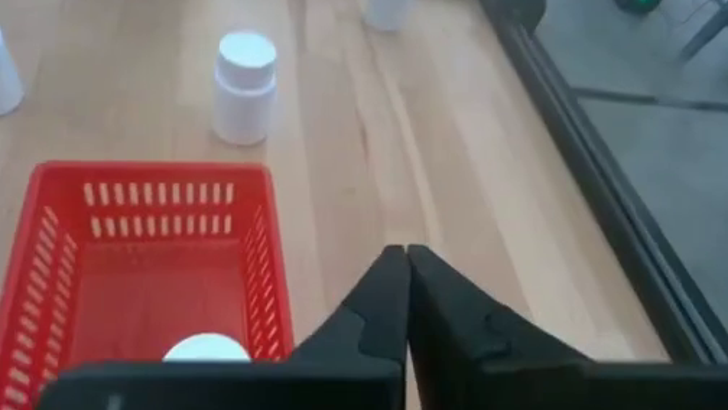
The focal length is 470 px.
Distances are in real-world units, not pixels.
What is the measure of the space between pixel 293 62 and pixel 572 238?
0.271 meters

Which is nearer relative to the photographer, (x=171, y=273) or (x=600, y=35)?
(x=171, y=273)

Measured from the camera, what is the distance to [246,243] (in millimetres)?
277

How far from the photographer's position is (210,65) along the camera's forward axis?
1.224 ft

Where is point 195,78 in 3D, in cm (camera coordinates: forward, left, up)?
(36.0, 13.0, 9.8)

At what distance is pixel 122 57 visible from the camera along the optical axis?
351 millimetres

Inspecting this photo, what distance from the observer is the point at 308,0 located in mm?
469

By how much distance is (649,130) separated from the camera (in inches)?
85.93

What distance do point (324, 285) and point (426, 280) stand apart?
0.202 m

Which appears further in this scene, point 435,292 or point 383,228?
point 383,228

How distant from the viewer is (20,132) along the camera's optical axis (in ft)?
0.946

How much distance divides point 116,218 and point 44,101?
0.123m

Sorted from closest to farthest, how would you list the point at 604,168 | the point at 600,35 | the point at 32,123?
the point at 32,123 < the point at 604,168 < the point at 600,35

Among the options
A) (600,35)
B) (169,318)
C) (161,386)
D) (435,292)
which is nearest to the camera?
(161,386)

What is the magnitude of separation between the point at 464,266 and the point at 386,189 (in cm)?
7.8

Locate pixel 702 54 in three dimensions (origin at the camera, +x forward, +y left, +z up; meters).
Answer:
(2.898, -2.094, 0.933)

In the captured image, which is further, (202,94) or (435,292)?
(202,94)

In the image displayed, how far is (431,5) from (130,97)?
13.89 inches

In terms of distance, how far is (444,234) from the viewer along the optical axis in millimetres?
335

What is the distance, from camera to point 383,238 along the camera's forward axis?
317 mm

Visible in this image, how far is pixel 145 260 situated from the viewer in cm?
26.1

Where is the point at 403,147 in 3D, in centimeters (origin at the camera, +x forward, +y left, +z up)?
(37.8, -3.2, 4.6)

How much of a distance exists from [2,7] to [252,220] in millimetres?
274
